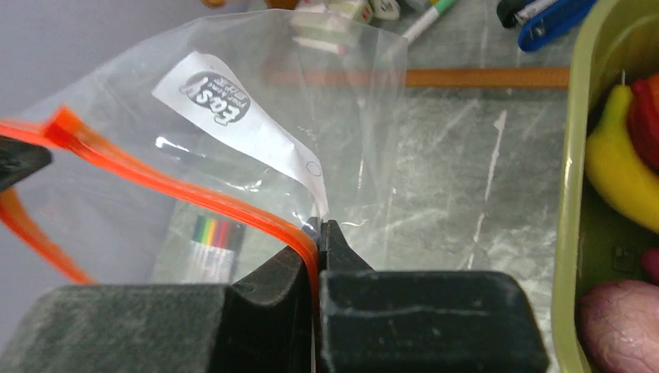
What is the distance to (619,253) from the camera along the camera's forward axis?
0.865ft

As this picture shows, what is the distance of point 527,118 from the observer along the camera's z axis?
34.5 centimetres

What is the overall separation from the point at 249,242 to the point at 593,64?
434mm

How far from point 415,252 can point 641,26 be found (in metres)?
0.26

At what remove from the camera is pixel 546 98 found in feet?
1.11

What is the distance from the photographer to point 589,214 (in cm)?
27.6

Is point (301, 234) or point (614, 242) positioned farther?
point (614, 242)

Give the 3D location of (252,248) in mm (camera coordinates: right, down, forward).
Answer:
(-119, 91, 485)

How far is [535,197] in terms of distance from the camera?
0.32m

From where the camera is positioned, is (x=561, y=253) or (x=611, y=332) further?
(x=611, y=332)

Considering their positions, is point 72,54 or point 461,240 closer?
point 461,240

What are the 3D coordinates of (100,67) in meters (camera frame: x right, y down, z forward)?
(-0.347, -0.174, 0.493)

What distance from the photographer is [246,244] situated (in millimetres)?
493

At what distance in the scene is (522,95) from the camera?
0.35 metres

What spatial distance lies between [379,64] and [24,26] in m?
0.45

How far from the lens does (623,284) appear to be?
22.7cm

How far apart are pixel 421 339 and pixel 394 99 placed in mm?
423

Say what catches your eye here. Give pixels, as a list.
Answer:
- zipper [194, 195]
